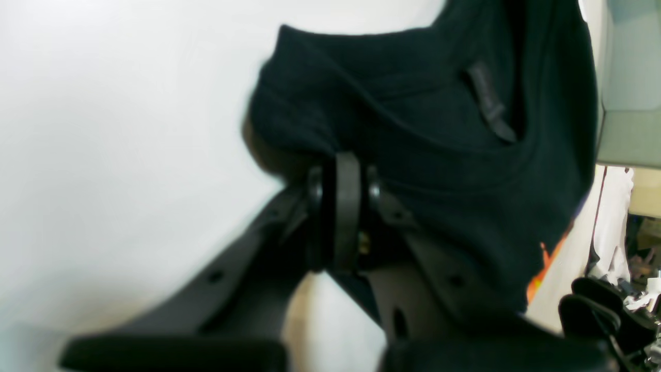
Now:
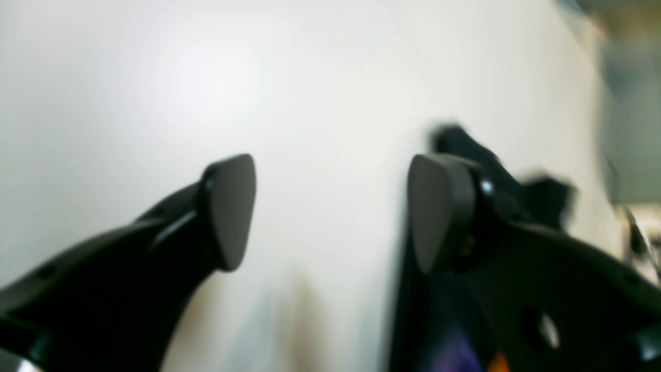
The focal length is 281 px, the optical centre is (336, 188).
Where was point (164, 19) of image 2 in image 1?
out of view
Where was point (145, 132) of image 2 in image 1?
out of view
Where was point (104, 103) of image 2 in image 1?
out of view
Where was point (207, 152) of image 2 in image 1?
out of view
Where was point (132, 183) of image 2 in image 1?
out of view
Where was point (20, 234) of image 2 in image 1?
out of view
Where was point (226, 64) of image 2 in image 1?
out of view
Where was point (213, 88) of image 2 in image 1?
out of view
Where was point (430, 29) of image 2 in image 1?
out of view
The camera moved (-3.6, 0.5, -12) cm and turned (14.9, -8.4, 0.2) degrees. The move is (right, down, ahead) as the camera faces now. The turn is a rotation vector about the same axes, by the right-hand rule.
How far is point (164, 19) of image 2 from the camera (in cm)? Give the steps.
Match in image 1: out of view, so can't triangulate
Depth by eye ≈ 18.5 cm
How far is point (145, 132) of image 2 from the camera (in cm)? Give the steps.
Match in image 1: out of view, so can't triangulate
Depth by eye ≈ 17.0 cm
